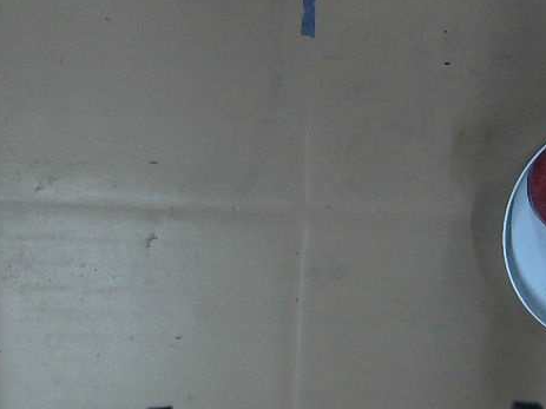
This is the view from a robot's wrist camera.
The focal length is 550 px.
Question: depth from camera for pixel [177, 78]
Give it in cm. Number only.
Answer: 42.6

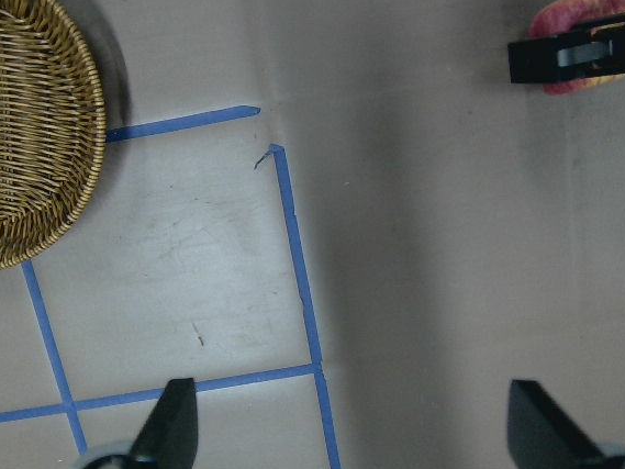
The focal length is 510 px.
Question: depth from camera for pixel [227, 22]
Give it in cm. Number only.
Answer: 40.1

